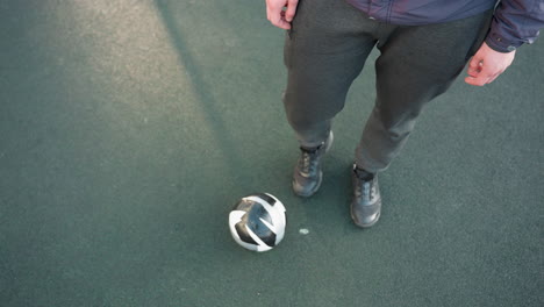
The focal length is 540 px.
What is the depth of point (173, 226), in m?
2.104
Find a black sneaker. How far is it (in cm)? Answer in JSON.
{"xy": [310, 169], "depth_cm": 211.5}
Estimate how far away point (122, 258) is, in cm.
204.2
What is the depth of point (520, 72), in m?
2.440
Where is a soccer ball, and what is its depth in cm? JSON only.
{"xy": [258, 222], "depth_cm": 187.2}
